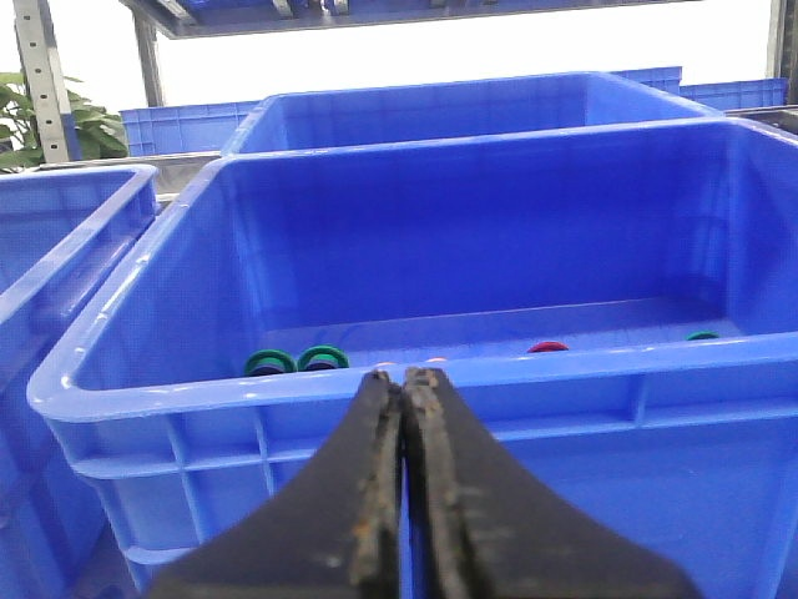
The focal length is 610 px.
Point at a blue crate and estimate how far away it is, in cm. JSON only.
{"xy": [353, 117], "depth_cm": 79.7}
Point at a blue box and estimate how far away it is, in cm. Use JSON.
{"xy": [614, 240], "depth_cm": 53.0}
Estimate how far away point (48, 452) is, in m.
0.301
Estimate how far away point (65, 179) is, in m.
0.479
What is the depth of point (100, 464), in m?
0.215
